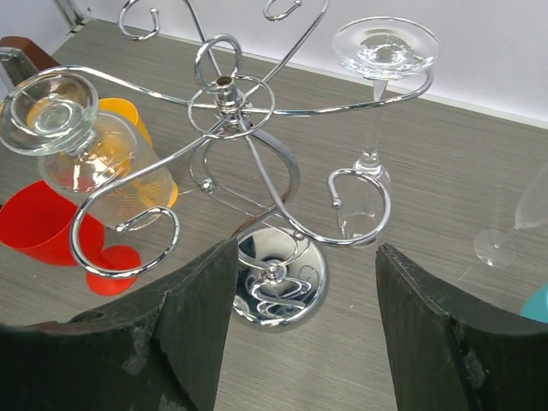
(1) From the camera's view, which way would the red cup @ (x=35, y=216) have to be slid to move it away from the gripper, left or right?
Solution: left
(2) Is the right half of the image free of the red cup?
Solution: yes
